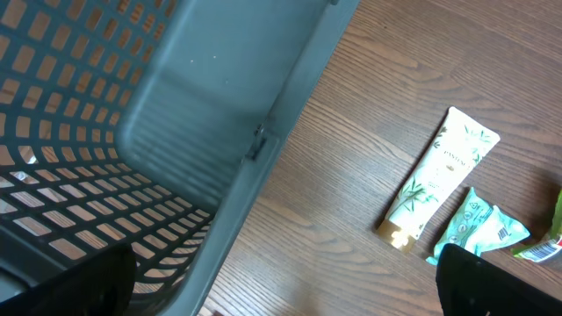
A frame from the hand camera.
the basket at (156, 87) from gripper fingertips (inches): 18
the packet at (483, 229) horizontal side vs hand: right
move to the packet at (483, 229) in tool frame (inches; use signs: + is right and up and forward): [10, -7, 9]
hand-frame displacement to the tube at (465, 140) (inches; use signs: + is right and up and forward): [10, -3, 11]
